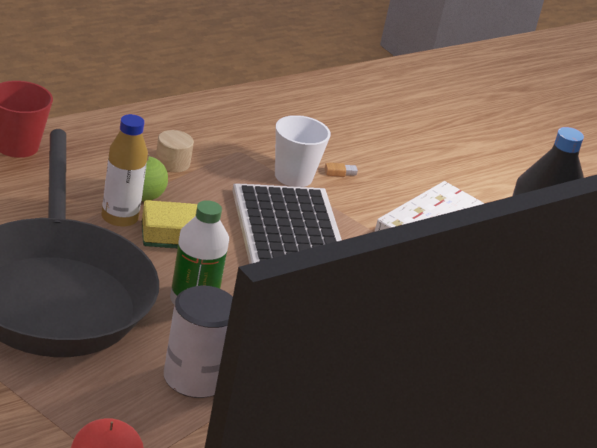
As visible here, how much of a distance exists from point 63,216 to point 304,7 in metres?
2.249

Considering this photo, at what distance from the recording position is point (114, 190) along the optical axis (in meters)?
1.976

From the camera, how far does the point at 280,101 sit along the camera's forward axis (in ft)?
7.728

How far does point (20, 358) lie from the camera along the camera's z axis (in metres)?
1.753

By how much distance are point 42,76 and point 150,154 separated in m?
1.449

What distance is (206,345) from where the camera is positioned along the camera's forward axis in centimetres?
170.2

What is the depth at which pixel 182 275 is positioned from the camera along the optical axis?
1.857 meters

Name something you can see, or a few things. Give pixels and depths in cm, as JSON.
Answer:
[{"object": "cylinder", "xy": [174, 150], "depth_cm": 211.5}, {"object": "pan", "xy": [69, 278], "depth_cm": 188.7}]

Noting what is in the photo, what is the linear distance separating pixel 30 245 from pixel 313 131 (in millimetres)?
467

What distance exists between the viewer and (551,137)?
240.9cm

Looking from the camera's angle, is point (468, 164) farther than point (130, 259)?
Yes

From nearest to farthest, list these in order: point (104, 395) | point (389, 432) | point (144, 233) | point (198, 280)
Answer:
point (389, 432), point (104, 395), point (198, 280), point (144, 233)

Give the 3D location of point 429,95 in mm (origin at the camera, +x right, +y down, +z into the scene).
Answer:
(209, -205, 2456)

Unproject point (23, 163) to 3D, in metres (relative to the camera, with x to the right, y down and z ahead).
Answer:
(-0.372, -0.081, 2.088)

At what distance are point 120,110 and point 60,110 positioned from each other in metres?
1.214

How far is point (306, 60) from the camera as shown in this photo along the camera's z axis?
150.82 inches

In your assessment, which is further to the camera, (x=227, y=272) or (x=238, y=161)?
(x=238, y=161)

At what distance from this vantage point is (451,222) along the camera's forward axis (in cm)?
122.9
